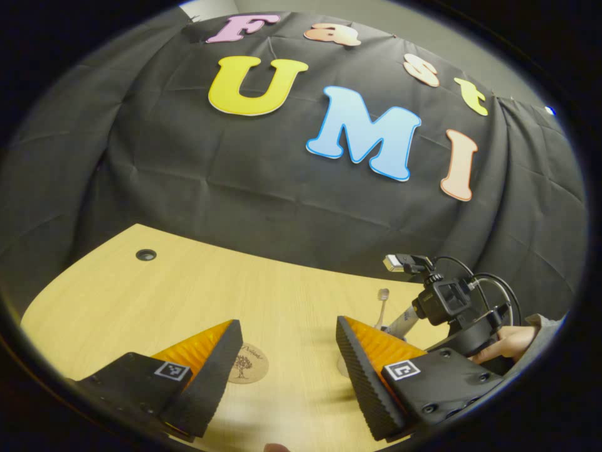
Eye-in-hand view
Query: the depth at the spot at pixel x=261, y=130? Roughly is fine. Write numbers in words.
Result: sixty-three centimetres
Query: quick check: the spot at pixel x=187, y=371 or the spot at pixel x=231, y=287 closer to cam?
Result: the spot at pixel x=187, y=371
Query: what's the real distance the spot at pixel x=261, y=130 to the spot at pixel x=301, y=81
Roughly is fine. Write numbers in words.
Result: twenty-nine centimetres
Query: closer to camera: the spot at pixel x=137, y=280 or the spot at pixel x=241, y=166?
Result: the spot at pixel x=137, y=280
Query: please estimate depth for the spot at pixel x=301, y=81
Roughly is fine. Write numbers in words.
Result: fifty-eight centimetres
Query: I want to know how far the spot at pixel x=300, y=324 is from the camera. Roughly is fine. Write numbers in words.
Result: forty-one centimetres
